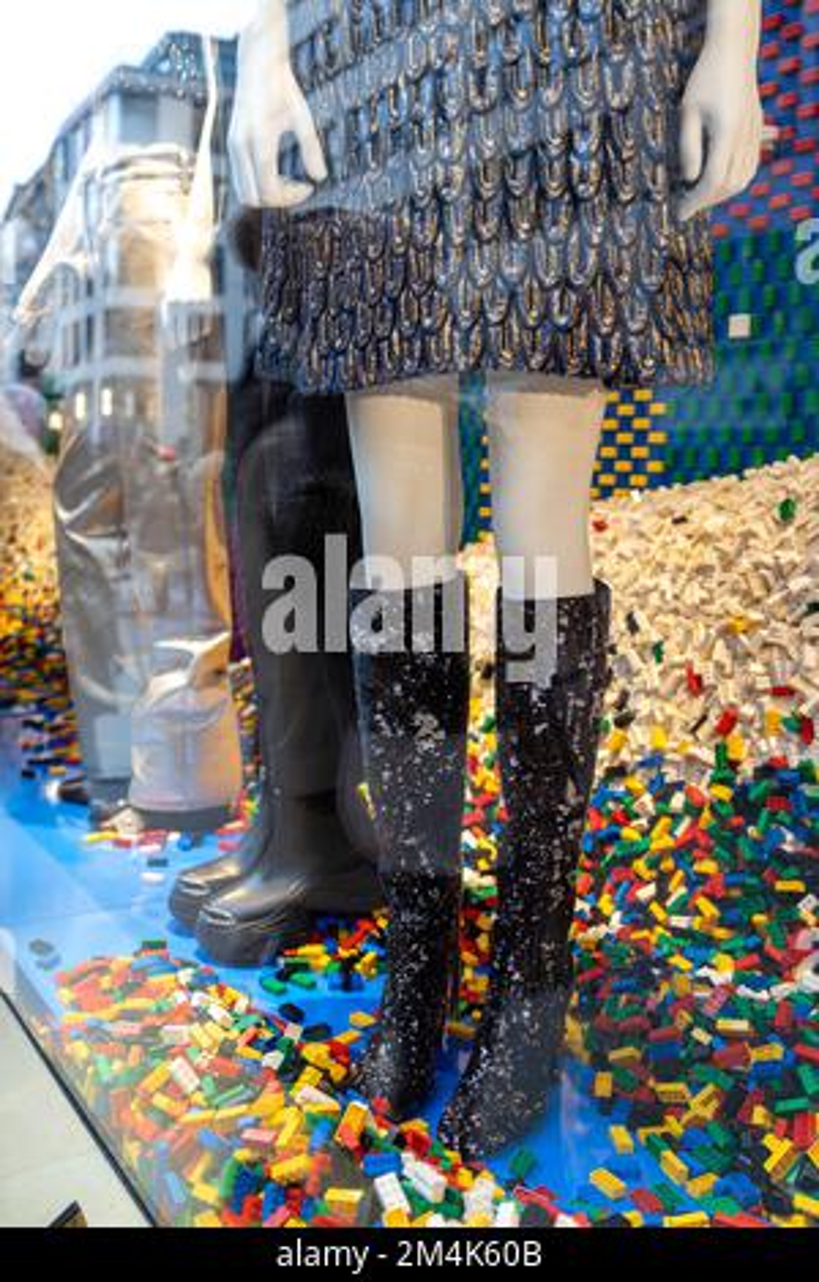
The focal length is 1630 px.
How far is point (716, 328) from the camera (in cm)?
138.0
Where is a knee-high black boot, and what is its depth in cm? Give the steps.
Location: (533, 871)
Endpoints: (495, 1149), (571, 598)
Size in pixels = √((571 - 495)² + (1149 - 598)²) = 556 px
Real size ≈ 49.0 cm
Distance from the camera = focal length × real size / size in pixels = 1630 × 49.0 / 556 = 143.7 cm
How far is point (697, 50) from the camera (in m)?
1.307
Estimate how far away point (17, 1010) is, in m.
1.736
